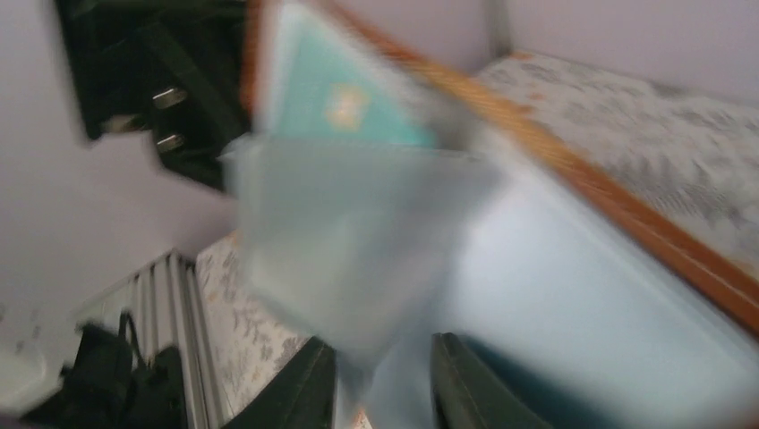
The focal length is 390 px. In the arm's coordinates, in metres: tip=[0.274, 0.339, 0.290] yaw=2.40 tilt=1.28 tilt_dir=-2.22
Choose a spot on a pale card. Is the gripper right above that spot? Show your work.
Pale card: at (349, 241)
Spot straight below the gripper: (388, 354)
Gap right in the picture ≈ 0.000 m
Gap up in the picture ≈ 0.013 m
Picture right, in the arm's axes = (cos(yaw), sin(yaw)) = (cos(2.40), sin(2.40)) = (-0.737, 0.675)
Picture up, in the arm's axes = (-sin(yaw), cos(yaw)) = (-0.675, -0.737)
Move = gap right × picture right + gap up × picture up = 0.000 × (-0.737, 0.675) + 0.013 × (-0.675, -0.737) = (-0.009, -0.010) m
Goal = tip + move = (0.274, 0.339) + (-0.009, -0.010) = (0.265, 0.329) m
Length of the move = √((-0.009)² + (-0.010)²) = 0.013 m
Lined up (within 0.02 m)? 0.013 < 0.02, so yes
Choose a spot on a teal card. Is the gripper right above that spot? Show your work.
Teal card: at (345, 98)
Spot straight below the gripper: (388, 354)
Gap right in the picture ≈ 0.004 m
Gap up in the picture ≈ 0.043 m
Picture right, in the arm's axes = (cos(yaw), sin(yaw)) = (cos(2.40), sin(2.40)) = (-0.737, 0.675)
Picture up, in the arm's axes = (-sin(yaw), cos(yaw)) = (-0.675, -0.737)
Move = gap right × picture right + gap up × picture up = 0.004 × (-0.737, 0.675) + 0.043 × (-0.675, -0.737) = (-0.032, -0.029) m
Goal = tip + move = (0.274, 0.339) + (-0.032, -0.029) = (0.242, 0.310) m
Length of the move = √((-0.032)² + (-0.029)²) = 0.043 m
Lined up (within 0.02 m)? 0.043 ≥ 0.02, so no
